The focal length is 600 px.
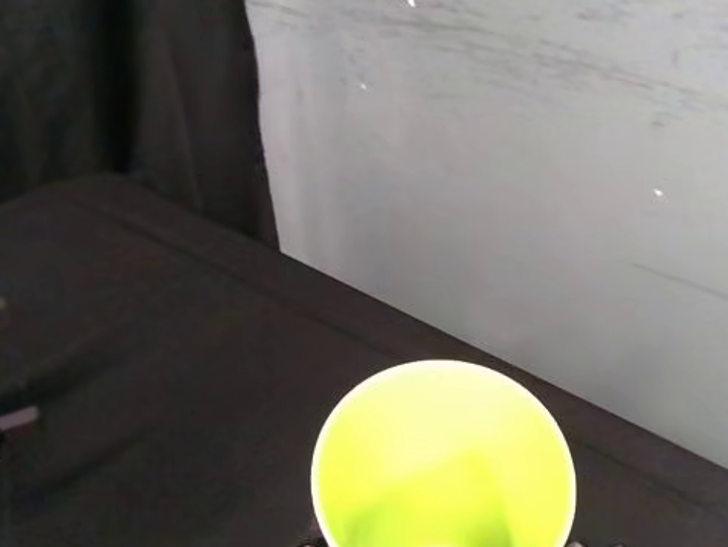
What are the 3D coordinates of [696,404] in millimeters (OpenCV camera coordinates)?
(383, 150, 660)

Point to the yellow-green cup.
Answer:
[441,498]

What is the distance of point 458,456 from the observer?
6.73 inches

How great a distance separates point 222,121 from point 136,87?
11.5cm

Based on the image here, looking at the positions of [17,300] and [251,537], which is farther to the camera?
[17,300]

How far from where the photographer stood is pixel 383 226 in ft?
2.981

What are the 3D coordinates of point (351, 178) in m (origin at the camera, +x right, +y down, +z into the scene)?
(-0.017, -0.141, 0.912)

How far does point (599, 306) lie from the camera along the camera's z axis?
696mm

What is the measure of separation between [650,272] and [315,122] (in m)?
0.522

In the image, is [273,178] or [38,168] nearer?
[38,168]

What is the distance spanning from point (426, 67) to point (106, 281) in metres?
0.430

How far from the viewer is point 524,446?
0.518 feet

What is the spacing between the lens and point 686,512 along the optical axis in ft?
1.142

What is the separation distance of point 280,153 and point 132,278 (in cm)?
46.4

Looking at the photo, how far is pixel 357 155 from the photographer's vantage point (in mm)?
878

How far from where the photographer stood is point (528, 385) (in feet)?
1.464

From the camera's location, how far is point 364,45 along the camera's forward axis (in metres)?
0.779
